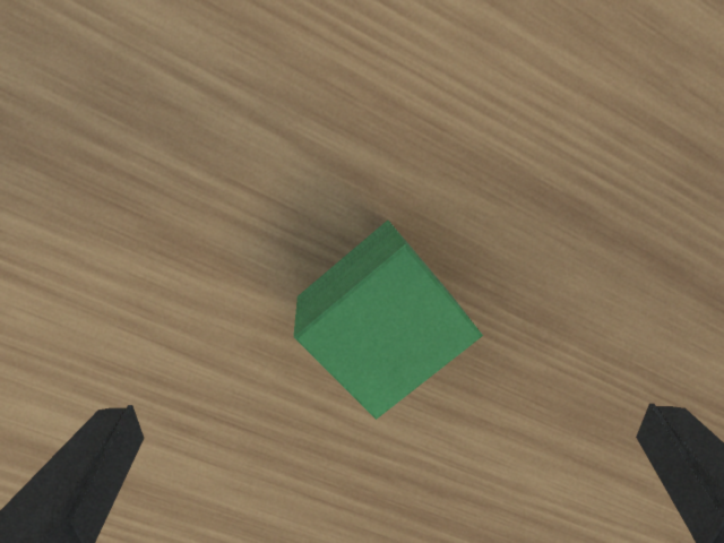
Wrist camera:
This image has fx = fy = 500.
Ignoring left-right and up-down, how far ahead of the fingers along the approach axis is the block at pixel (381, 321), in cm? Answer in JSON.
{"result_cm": 4.4}
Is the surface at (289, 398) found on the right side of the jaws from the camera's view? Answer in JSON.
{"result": false}
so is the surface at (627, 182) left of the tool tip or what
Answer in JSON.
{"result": false}
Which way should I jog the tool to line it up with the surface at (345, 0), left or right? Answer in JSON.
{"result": "left"}
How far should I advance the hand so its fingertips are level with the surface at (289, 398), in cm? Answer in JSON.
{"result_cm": 6.5}
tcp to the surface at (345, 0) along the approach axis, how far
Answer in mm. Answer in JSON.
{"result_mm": 102}
